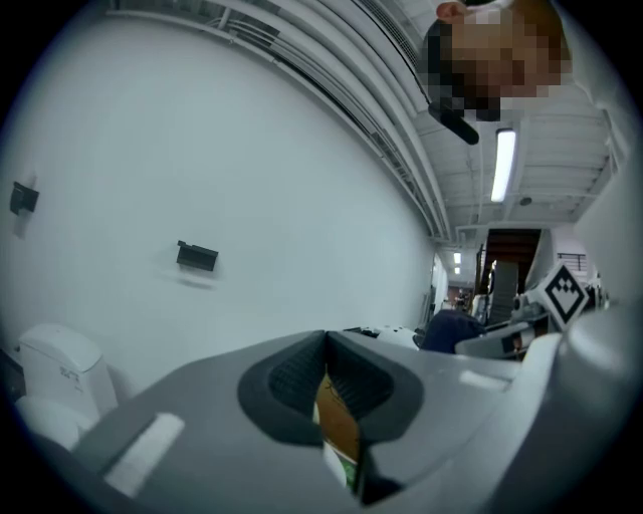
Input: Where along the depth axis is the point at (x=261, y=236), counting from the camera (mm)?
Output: About 781 mm from the camera.
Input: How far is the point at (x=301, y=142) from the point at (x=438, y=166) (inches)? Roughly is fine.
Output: Approximately 83 in.
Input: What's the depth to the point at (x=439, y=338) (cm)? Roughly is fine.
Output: Its depth is about 16 cm.
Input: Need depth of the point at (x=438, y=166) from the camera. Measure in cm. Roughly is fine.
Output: I'd estimate 175 cm.
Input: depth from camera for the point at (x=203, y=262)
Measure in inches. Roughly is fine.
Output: 22 in.
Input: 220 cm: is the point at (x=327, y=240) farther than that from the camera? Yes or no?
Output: no
